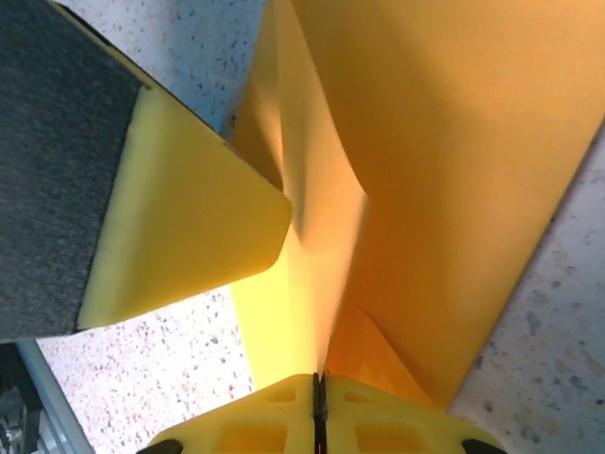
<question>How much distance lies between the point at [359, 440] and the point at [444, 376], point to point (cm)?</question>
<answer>Roughly 3.2 centimeters.</answer>
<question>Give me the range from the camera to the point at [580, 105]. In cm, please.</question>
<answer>Roughly 7.1 centimeters.</answer>
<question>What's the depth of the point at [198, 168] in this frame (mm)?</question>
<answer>Roughly 63 millimeters.</answer>
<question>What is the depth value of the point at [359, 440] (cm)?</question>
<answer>Roughly 6.8 centimeters.</answer>
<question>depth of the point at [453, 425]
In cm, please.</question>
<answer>Roughly 6.5 centimeters.</answer>
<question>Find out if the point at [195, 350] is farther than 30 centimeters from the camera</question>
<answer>No.</answer>
